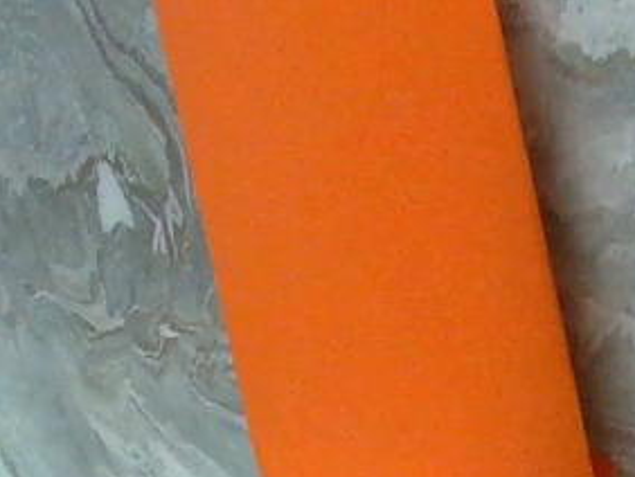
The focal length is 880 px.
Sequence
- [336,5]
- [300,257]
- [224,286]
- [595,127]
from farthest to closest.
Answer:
[224,286] > [300,257] > [336,5] > [595,127]

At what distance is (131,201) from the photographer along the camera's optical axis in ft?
0.698

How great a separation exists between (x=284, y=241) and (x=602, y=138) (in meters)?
0.071

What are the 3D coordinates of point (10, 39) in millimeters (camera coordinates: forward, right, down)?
(268, -87, -57)

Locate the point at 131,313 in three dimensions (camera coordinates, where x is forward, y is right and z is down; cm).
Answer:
(22.7, -4.6, 1.9)

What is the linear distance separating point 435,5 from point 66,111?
0.152 meters

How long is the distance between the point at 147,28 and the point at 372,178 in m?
0.080

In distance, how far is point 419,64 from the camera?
0.375 ft

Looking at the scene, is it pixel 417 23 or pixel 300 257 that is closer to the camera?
pixel 417 23

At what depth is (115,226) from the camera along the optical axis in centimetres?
22.4

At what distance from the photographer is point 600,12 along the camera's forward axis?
0.091m

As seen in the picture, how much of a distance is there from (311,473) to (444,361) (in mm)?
51

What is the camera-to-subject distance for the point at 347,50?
0.417 feet

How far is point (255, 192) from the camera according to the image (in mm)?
159

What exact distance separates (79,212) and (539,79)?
0.558 ft

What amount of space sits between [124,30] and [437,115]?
105 mm

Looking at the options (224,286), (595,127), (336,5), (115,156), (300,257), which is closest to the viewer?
(595,127)

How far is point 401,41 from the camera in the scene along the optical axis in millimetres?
116

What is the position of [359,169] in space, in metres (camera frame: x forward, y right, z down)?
(0.131, 0.006, -0.010)

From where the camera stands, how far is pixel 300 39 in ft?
0.450

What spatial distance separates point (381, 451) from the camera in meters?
0.139

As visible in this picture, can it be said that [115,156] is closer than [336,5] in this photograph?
No
